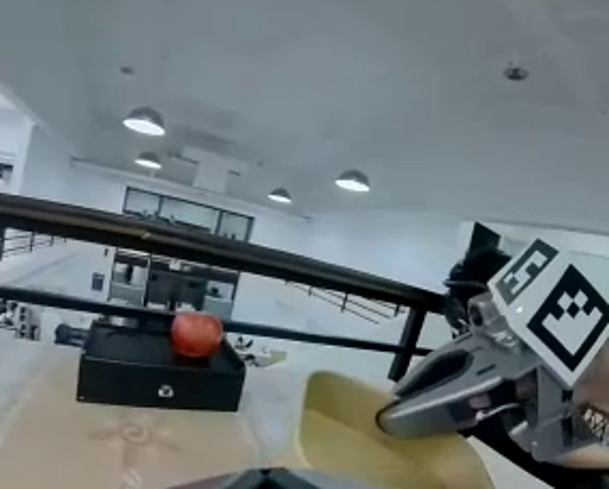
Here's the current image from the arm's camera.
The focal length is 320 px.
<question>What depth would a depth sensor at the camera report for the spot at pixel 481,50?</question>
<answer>3.03 meters.</answer>
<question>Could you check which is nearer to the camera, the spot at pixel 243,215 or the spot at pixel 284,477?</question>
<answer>The spot at pixel 284,477.</answer>
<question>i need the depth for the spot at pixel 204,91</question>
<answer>4.46 meters.</answer>
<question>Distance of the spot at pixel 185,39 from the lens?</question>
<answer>3.49 meters.</answer>
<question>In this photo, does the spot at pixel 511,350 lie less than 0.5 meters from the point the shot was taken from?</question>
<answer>Yes.</answer>
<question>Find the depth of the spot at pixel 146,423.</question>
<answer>0.35 meters.</answer>
